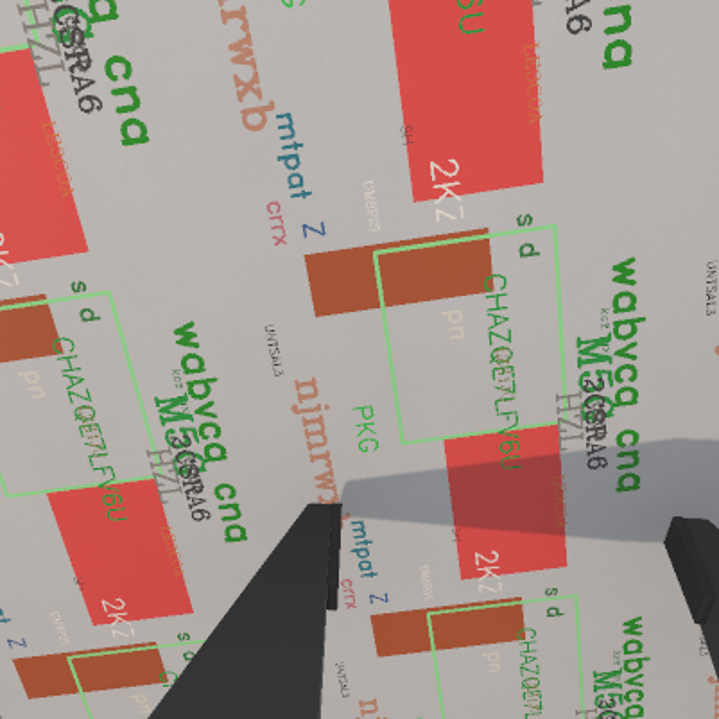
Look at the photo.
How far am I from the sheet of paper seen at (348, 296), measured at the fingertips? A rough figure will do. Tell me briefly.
roughly 43 mm
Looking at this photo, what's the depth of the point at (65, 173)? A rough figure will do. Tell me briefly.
111 mm from the camera.
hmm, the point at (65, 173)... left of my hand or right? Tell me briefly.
The point at (65, 173)? left.
